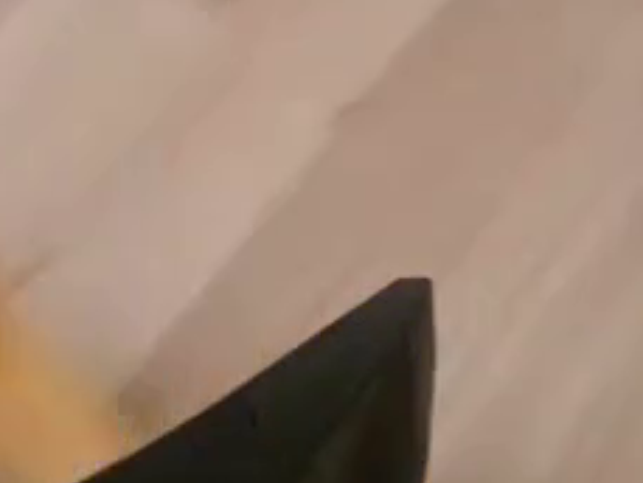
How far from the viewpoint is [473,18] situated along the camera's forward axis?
0.795 feet

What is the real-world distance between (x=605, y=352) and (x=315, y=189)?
8.2 centimetres

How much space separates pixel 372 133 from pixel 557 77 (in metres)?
0.051

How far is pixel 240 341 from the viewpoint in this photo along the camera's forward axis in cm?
22.7

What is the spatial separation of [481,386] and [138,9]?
0.135 meters

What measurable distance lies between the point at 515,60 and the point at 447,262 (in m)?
0.059

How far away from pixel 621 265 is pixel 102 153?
0.133 meters

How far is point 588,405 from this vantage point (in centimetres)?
21.0

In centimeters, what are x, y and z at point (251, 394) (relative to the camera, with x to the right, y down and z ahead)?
(-0.5, 1.2, 7.8)

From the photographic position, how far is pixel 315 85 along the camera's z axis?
9.56 inches

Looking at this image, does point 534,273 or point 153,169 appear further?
point 153,169

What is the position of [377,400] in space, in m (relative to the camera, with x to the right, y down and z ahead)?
(0.005, 0.014, 0.084)

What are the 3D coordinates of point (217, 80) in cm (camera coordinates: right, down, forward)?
(-2.6, -4.2, 24.7)

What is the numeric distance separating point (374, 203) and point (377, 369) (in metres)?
0.151

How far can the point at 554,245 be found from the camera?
8.72 inches

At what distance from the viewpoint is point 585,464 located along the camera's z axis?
8.12 inches

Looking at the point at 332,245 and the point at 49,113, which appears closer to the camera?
the point at 332,245

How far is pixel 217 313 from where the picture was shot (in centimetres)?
23.0

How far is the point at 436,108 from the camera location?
23.6cm

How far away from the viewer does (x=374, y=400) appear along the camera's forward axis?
83mm
